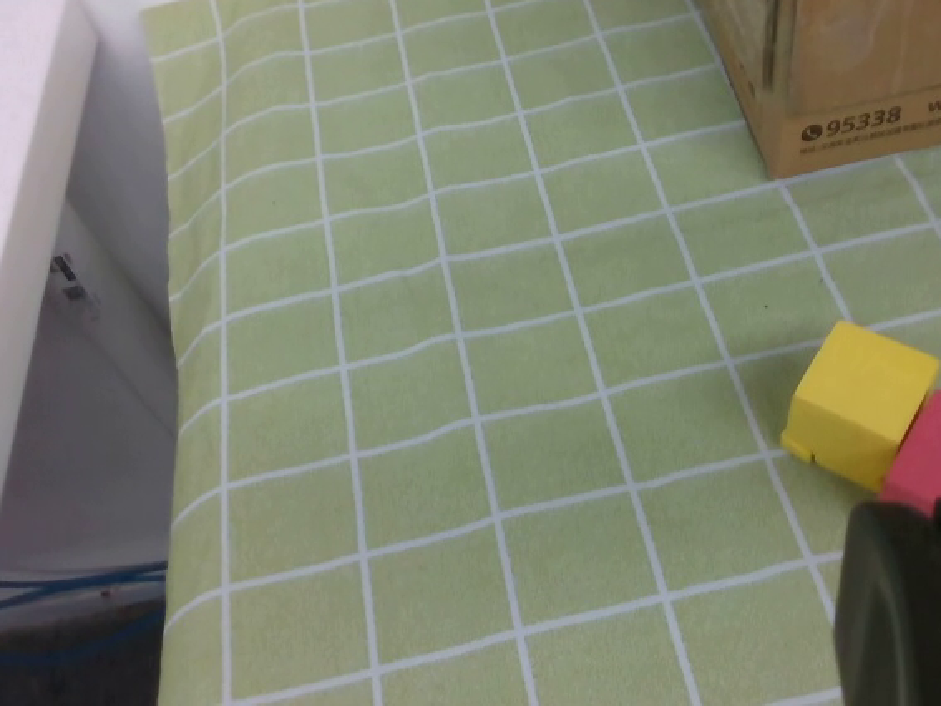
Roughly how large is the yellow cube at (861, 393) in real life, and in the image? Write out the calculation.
Real size ≈ 4.8 cm
Endpoints: (825, 467), (889, 339)
Size in pixels = sqrt((889 - 825)^2 + (467 - 339)^2) = 143 px
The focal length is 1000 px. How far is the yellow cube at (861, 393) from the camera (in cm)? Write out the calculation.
Distance = focal length * real size / size in pixels = 1000 * 4.8 / 143 = 33.6 cm
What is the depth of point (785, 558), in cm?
33.0
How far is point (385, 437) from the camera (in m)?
0.379
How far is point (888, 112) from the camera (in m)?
0.403
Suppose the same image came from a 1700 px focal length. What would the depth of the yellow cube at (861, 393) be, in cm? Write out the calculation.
Distance = focal length * real size / size in pixels = 1700 * 4.8 / 143 = 57.1 cm
